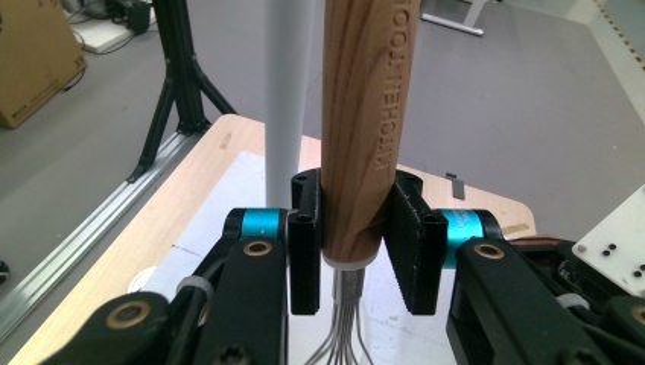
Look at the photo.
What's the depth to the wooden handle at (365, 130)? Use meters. Estimated at 0.080 m.
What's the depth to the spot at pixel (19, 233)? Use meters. Estimated at 1.033 m.
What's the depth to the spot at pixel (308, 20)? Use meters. Estimated at 0.128 m.
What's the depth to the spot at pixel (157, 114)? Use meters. Estimated at 1.188 m.
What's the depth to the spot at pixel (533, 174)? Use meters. Estimated at 1.589 m.
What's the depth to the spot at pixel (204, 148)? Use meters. Estimated at 0.561 m.
